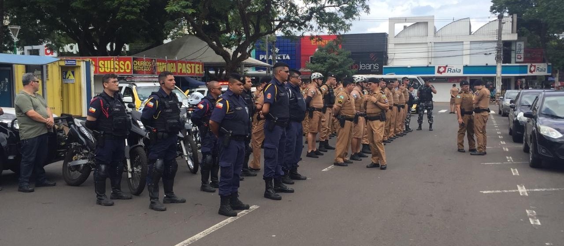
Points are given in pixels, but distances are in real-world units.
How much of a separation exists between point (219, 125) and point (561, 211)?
15.6ft

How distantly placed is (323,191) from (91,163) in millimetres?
3749

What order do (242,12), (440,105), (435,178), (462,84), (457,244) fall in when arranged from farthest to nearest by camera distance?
(440,105)
(242,12)
(462,84)
(435,178)
(457,244)

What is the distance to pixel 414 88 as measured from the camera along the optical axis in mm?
33281

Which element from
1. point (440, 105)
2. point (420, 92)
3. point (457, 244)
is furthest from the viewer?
point (440, 105)

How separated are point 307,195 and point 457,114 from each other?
20.1 ft

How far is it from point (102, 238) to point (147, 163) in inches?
80.9

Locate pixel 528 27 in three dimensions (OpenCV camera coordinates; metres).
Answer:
(24.39, -9.52, 52.50)

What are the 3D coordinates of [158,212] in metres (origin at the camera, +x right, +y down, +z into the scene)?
(-1.64, 1.20, 7.05)

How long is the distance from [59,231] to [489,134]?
49.7ft

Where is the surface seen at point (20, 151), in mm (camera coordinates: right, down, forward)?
(-4219, 456, 8562)

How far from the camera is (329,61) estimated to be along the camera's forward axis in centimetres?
4494

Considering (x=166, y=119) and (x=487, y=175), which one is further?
(x=487, y=175)

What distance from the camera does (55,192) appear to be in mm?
8375

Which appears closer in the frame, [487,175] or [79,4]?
[487,175]

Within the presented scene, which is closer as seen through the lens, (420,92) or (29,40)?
(420,92)

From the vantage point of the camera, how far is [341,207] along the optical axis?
288 inches

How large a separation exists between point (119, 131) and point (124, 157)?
2.52 feet

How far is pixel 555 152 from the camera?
9.91 meters

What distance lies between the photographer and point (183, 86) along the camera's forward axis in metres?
30.4

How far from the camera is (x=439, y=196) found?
8.04 meters

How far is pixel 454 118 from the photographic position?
84.6 feet

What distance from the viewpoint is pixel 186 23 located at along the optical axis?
27.5 metres
